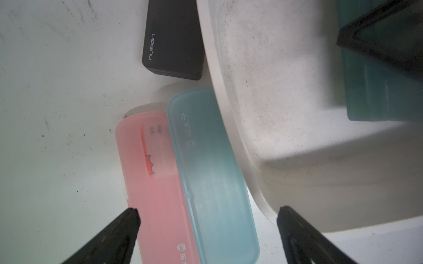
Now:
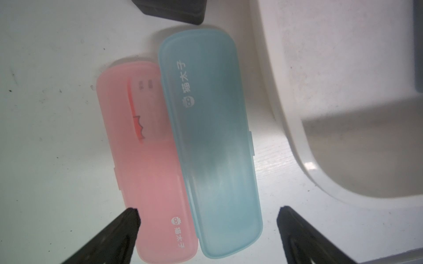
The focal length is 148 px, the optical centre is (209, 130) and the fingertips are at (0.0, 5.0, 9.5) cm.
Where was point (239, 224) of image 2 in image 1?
[237, 249]
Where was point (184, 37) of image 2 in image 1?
[187, 95]
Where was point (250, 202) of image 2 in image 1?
[246, 228]
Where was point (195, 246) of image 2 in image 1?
out of view
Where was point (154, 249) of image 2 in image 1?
out of view
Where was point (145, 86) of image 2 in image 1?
[155, 130]
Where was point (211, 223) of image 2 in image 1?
[212, 248]
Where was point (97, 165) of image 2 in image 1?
[112, 198]
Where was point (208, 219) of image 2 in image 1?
[209, 244]
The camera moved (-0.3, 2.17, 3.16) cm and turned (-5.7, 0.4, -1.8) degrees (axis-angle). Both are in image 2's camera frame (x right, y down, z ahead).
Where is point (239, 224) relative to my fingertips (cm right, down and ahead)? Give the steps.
In image 1: (237, 249)
Lens distortion: small
With the camera's turn undone = (237, 249) rotated by (5.7, -0.4, 1.8) degrees = (231, 227)
Shift in x = 231 - 239 = -8 px, too small to triangulate
Depth ≈ 15.4 cm
Right of the camera ≈ 3.0 cm
Down from the camera ≈ 9.2 cm
From the fingertips = (right, down, depth) - fingertips = (3.0, 9.2, 15.4) - (0.0, 5.0, 9.5) = (3.0, 4.2, 5.9) cm
If I closed now, would that point be between the fingertips? no
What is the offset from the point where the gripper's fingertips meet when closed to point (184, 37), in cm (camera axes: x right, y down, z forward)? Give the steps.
In image 1: (187, 95)
Lens distortion: small, but non-square pixels can throw off triangulation
Depth ≈ 12.9 cm
Right of the camera ≈ -2.2 cm
Down from the camera ≈ -7.6 cm
From the fingertips = (right, down, depth) - fingertips = (-2.2, -7.6, 12.9) - (0.0, 5.0, 9.5) = (-2.2, -12.6, 3.4) cm
If I closed now, would that point be between the fingertips? no
